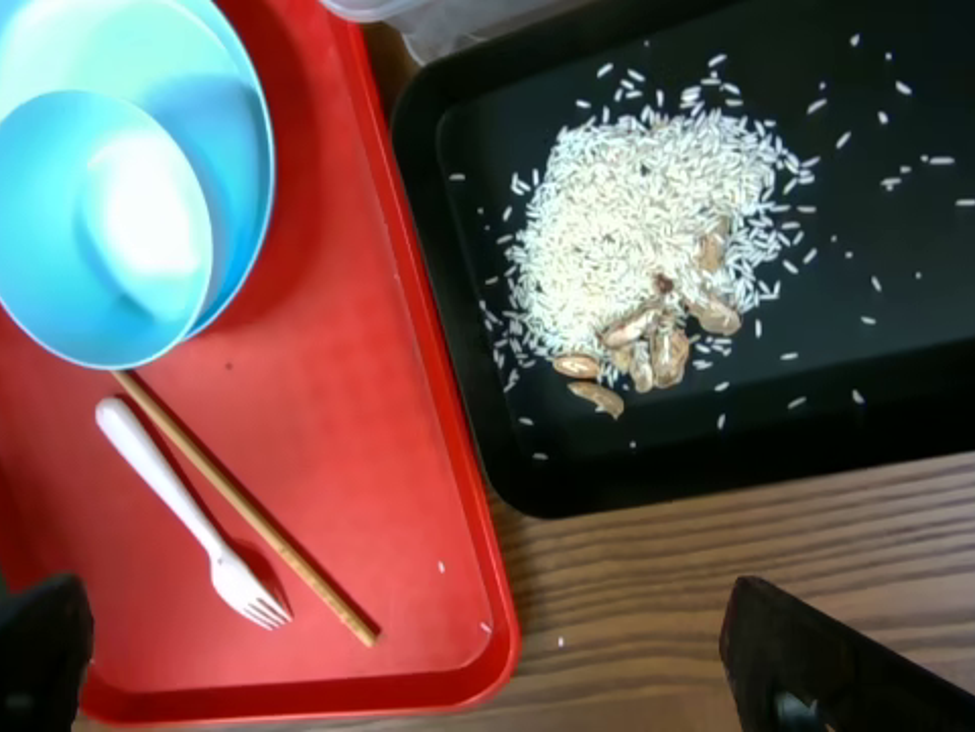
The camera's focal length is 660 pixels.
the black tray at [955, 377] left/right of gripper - right
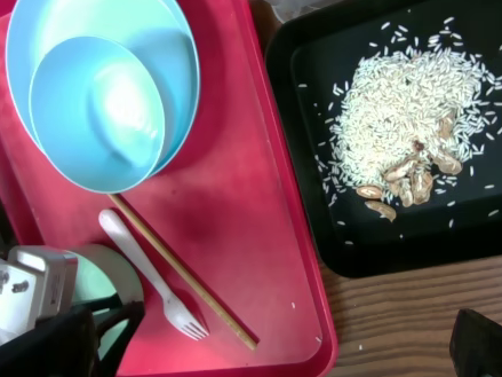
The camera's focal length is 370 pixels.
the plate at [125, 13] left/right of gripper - left
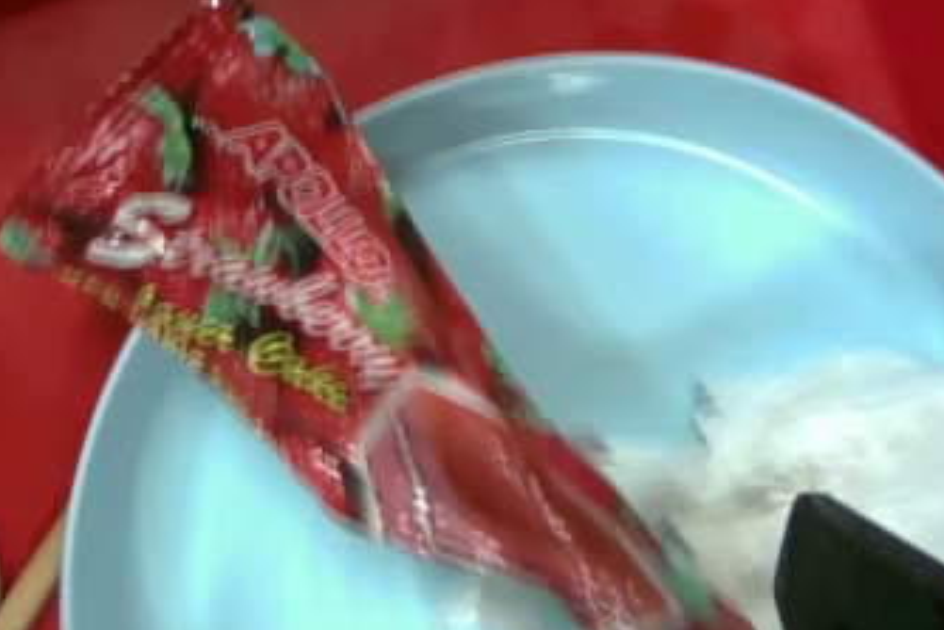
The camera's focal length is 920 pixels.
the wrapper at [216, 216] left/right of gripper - left
